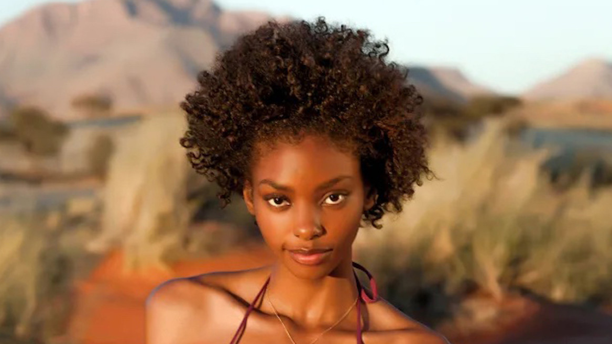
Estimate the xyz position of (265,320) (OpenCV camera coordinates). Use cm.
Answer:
(-10, 37, 235)

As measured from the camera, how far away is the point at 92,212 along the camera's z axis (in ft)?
37.5

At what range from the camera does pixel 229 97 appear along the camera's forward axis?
7.64 ft

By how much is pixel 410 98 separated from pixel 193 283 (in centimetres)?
75

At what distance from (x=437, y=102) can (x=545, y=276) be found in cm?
1772

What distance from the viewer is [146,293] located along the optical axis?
789 centimetres

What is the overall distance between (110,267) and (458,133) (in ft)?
50.1

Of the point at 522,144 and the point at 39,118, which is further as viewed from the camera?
the point at 39,118

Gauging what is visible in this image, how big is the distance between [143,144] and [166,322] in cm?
791

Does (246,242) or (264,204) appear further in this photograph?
(246,242)

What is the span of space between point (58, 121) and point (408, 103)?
24.3 m

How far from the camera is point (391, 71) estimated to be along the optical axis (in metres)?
2.38

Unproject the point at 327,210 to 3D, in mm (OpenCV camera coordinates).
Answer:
(50, 87, 2127)

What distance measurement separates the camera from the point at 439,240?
26.0ft

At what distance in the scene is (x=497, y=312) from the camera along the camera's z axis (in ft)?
23.5

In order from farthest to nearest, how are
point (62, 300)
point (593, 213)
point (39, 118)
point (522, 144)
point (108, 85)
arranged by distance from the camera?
point (108, 85)
point (39, 118)
point (522, 144)
point (593, 213)
point (62, 300)

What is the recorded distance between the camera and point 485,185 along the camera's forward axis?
9030mm

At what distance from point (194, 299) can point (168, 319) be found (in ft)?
0.28

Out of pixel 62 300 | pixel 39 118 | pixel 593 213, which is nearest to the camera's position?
pixel 62 300

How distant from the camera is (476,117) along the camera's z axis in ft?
78.9

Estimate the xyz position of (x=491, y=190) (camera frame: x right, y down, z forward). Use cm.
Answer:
(179, 18, 901)

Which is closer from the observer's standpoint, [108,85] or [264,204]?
[264,204]

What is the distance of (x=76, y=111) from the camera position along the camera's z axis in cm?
4814
